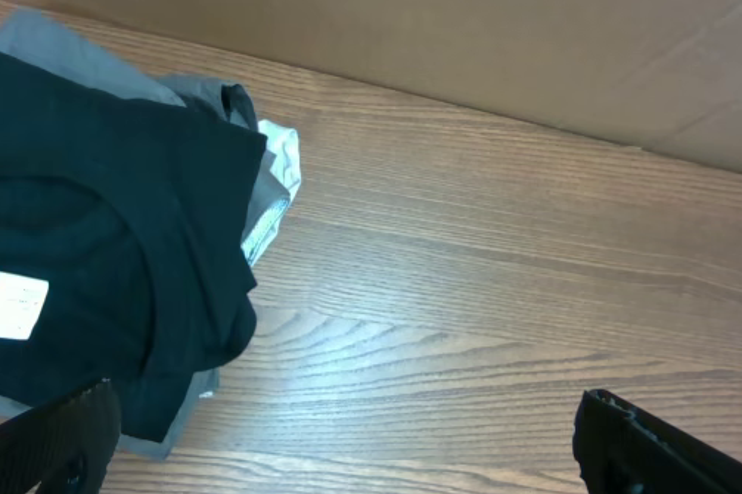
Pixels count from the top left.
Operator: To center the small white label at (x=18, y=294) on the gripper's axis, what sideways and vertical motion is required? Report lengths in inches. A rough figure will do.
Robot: left 7; down 3
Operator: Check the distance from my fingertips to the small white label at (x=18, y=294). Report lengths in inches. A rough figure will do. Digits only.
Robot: 10
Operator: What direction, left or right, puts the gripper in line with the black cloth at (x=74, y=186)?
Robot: left
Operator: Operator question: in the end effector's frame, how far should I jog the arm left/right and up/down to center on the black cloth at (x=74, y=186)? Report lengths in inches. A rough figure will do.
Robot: left 7; down 1
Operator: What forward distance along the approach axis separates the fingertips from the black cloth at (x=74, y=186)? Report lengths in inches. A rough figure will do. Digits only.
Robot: 8
